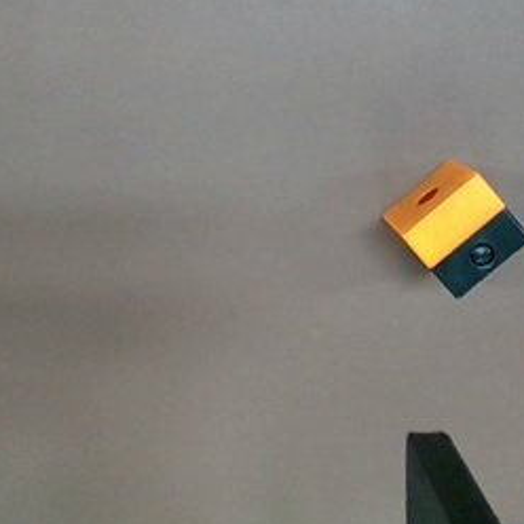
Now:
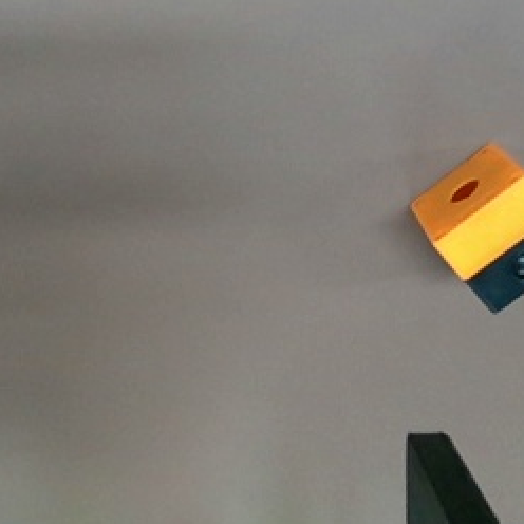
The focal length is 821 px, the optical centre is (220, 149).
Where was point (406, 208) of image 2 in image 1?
[379, 218]
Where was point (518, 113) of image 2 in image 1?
[470, 134]
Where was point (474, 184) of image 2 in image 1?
[435, 190]
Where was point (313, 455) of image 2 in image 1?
[303, 456]
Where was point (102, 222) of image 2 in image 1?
[113, 234]
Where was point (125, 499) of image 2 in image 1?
[128, 505]
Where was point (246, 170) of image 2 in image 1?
[239, 185]
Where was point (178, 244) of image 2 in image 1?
[180, 253]
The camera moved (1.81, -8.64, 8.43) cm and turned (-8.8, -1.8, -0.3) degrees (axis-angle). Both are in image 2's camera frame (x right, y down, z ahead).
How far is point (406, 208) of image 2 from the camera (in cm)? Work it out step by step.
Match in image 1: (379, 218)
Lens distortion: small
Corrected for the turn = (379, 218) rotated by (8.8, 1.8, 0.3) degrees = (406, 93)
Disparity in y = 93 − 208 = -115 px
Pixels from centre = 93 − 149 = -56 px
Depth = (focal length × move down − pixels from centre × move ahead) ÷ disparity = (821 × (-8.64) − (-56) × 8.43) ÷ (-115) = (-7093.44 − (-472.08)) ÷ (-115) = -6621.36 ÷ (-115) = 57.6 cm
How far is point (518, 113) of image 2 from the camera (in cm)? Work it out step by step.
Match in image 1: (470, 134)
Lens distortion: small
Corrected for the turn = (470, 134) rotated by (8.8, 1.8, 0.3) degrees = (503, 7)
Disparity in y = 7 − 113 = -106 px
Pixels from centre = 7 − 149 = -142 px
Depth = (focal length × move down − pixels from centre × move ahead) ÷ disparity = (821 × (-8.64) − (-142) × 8.43) ÷ (-106) = (-7093.44 − (-1197.06)) ÷ (-106) = -5896.38 ÷ (-106) = 55.6 cm
